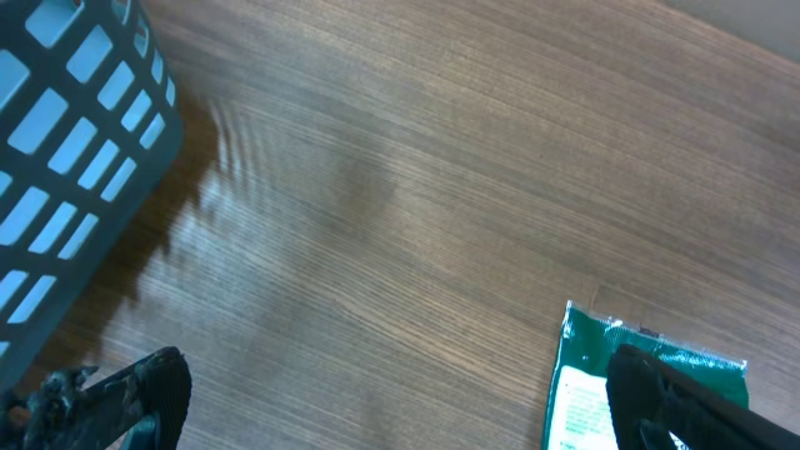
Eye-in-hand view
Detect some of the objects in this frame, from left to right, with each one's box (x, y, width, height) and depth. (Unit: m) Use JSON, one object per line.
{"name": "dark green plastic basket", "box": [0, 0, 182, 389], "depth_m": 0.187}
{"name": "green plastic packet", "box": [541, 301, 208, 149], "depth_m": 0.259}

